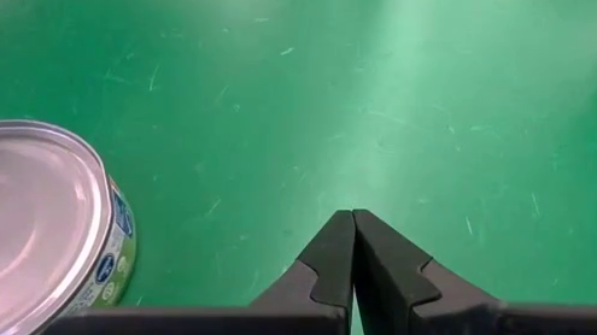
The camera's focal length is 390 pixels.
Q: What's the distance from the claw tips to the can @ x=34, y=223?
Options: 205 mm | 101 mm | 50 mm
A: 101 mm
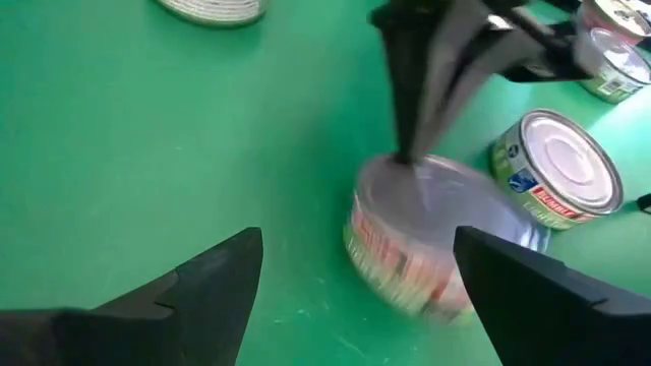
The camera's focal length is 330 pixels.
Q: What's the distance from the claw tips to the silver lid @ x=568, y=159?
Options: 198 mm | 752 mm | 386 mm
A: 198 mm
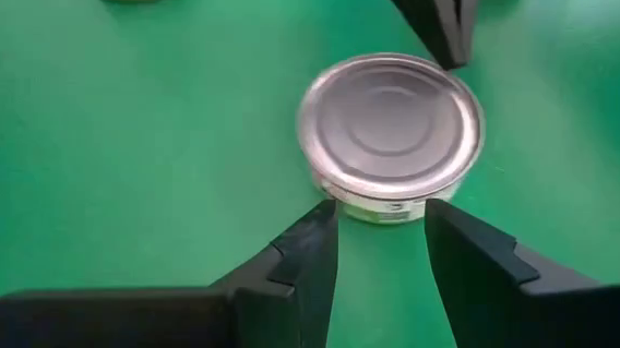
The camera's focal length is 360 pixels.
Q: What's the distance from the claw tips to the silver lid @ x=392, y=115?
Options: 66 mm | 42 mm
A: 66 mm
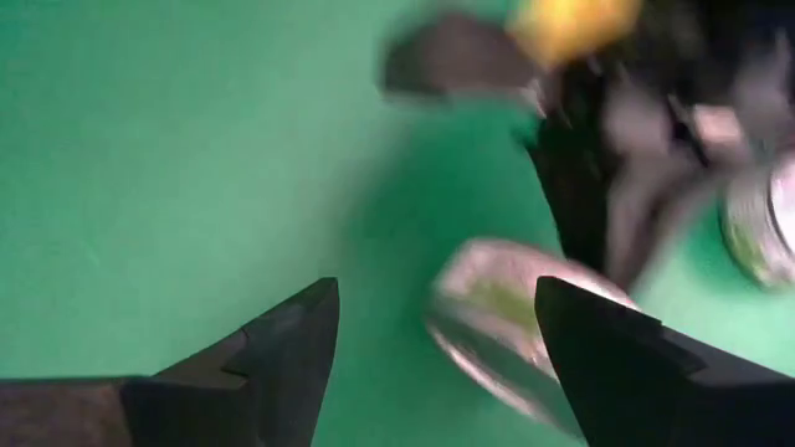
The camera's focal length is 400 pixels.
Q: What's the distance from the claw tips to the silver-lidded can @ x=758, y=222?
Options: 684 mm | 253 mm | 416 mm
A: 253 mm
